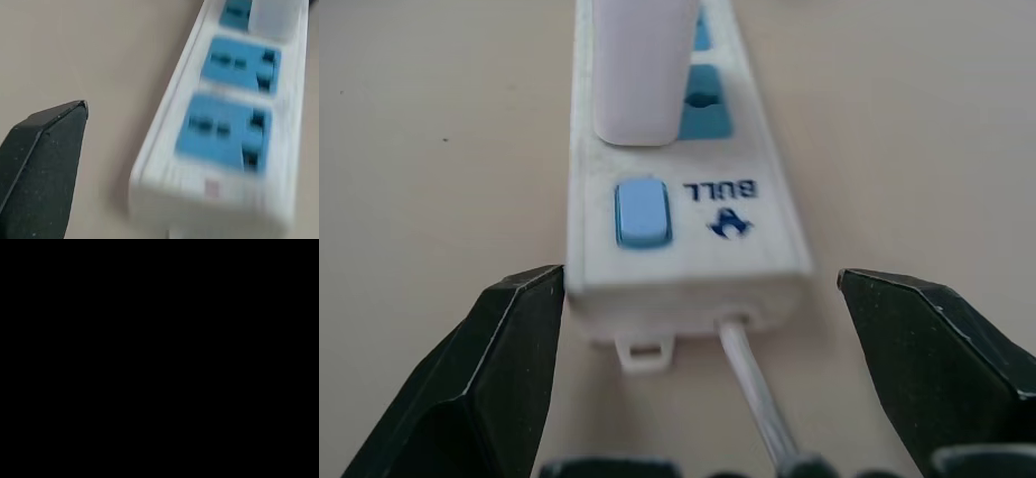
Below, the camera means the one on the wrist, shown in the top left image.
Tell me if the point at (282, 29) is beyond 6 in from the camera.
Yes
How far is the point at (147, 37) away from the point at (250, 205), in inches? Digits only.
5.5
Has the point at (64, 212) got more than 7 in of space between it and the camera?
No
